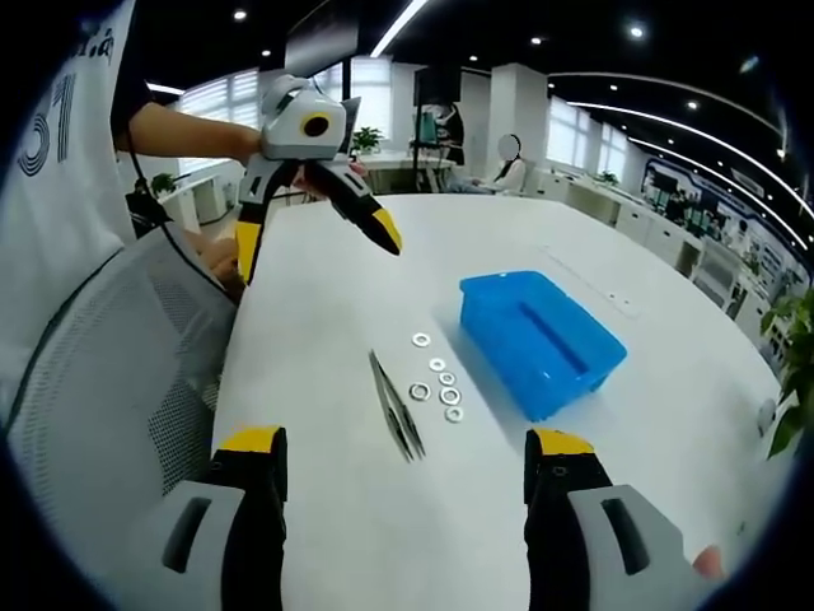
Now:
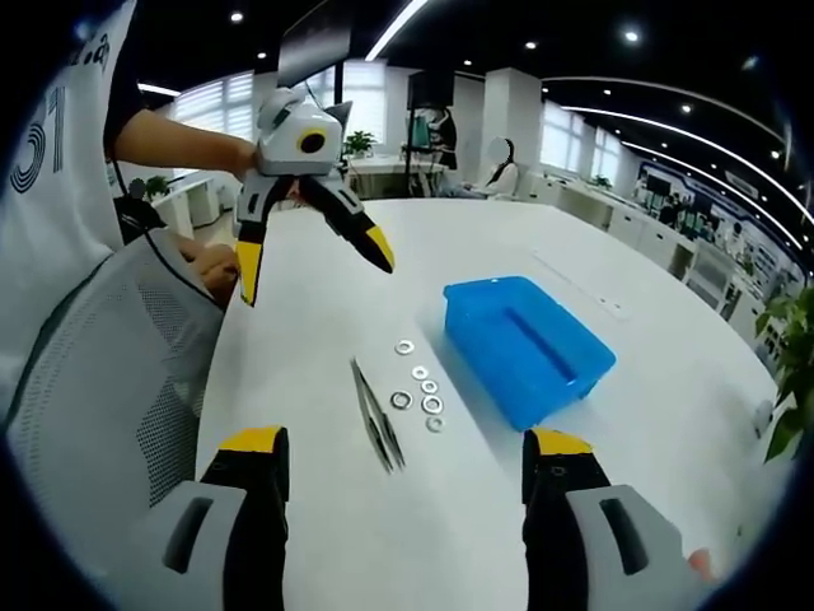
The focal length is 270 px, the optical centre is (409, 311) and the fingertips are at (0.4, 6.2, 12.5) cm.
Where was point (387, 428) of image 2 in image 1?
[406, 419]
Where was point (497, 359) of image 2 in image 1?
[513, 352]
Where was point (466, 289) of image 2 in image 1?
[481, 283]
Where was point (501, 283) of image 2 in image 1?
[514, 277]
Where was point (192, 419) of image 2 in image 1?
[207, 412]
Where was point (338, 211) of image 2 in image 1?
[345, 195]
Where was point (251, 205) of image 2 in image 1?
[253, 187]
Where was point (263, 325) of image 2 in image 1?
[276, 316]
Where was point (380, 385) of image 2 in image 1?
[399, 377]
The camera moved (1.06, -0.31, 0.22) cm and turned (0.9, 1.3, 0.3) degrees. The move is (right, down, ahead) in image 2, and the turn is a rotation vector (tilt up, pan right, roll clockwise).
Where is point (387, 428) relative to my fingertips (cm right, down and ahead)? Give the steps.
Match in image 1: (406, 419)
Lens distortion: too large to triangulate
Depth by eye ≈ 20.5 cm
Right of the camera ≈ -1.8 cm
Down from the camera ≈ 9.5 cm
Offset = (right, down, depth) − fingertips = (-1.8, 9.5, 20.5) − (0.4, 6.2, 12.5) = (-2.2, 3.3, 8.0) cm
Between the fingers? no
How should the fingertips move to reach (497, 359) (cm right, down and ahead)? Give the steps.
Match in image 1: (513, 352)
Lens distortion: too large to triangulate
Depth by eye ≈ 21.5 cm
Right of the camera ≈ 7.4 cm
Down from the camera ≈ 4.0 cm
Offset = (right, down, depth) − fingertips = (7.4, 4.0, 21.5) − (0.4, 6.2, 12.5) = (7.0, -2.2, 9.0) cm
Between the fingers? no
